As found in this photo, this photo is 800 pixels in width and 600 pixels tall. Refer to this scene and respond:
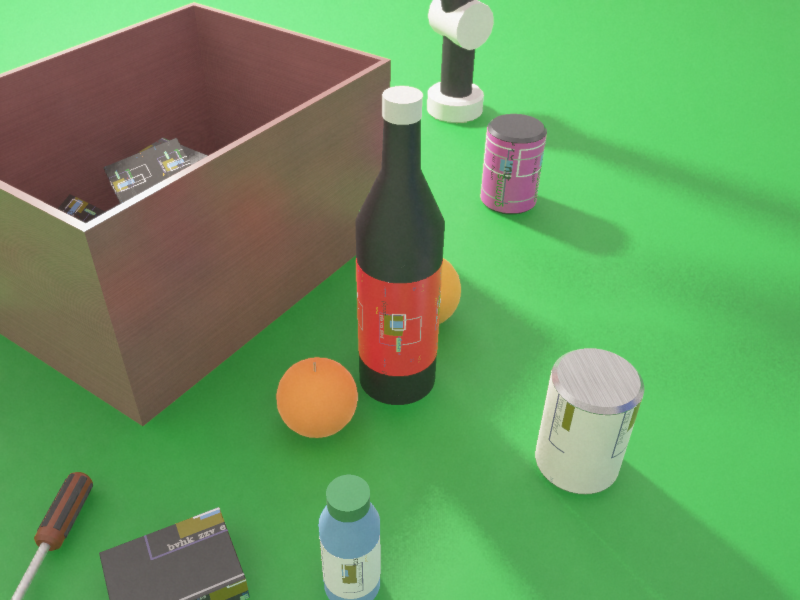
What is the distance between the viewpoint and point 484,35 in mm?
1121

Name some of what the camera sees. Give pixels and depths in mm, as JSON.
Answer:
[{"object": "bottle", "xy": [350, 541], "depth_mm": 525}, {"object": "can", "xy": [588, 420], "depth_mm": 598}]

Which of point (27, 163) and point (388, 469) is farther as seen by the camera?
point (27, 163)

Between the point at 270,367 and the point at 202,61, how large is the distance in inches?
17.89

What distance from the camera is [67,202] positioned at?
0.865m

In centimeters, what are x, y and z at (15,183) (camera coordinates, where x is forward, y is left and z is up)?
(83.5, 42.0, 12.7)

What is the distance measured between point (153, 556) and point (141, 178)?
42.4 cm

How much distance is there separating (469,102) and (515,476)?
676 mm

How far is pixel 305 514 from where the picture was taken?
641 mm

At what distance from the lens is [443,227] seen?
0.639 metres

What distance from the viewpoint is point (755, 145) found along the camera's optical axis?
1150mm

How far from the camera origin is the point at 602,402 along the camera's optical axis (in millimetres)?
595

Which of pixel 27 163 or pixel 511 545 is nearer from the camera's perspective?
pixel 511 545

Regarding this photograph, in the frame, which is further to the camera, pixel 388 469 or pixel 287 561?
pixel 388 469

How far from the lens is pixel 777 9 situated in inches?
63.46

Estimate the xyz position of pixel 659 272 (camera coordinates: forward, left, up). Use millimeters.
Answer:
(905, -307, 33)

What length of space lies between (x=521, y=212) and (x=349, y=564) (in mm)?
576

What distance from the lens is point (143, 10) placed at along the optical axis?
1.549 m
